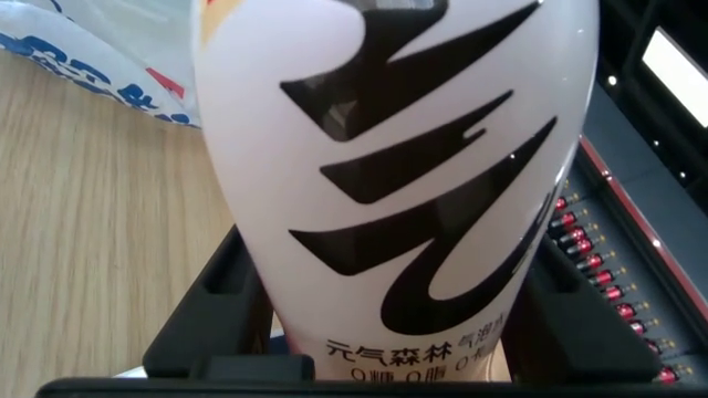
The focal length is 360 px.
Question: How far is the surface at (85,280) from where the picture was taken?
Answer: 6.0 inches

Question: I want to know how far the surface at (174,53) is from the camera.
Answer: 7.7 inches

Question: How far does the surface at (611,282) lie from the point of view of this shot?
Answer: 65.4 inches

